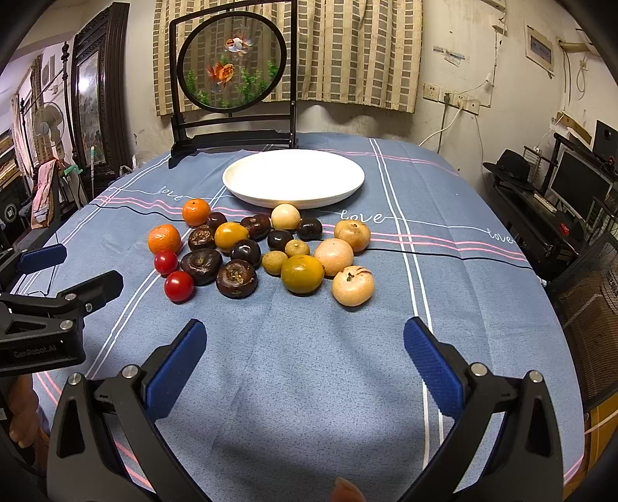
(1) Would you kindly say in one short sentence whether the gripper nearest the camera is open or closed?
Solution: The gripper is open.
(2) Order the point at [249, 209] and the point at [353, 94] by distance to the camera: which is closest?
Solution: The point at [249, 209].
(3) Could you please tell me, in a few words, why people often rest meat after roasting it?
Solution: To keep it juicy
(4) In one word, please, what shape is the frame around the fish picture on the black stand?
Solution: Round
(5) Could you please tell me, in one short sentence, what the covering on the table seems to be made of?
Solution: It seems to be made of fabric.
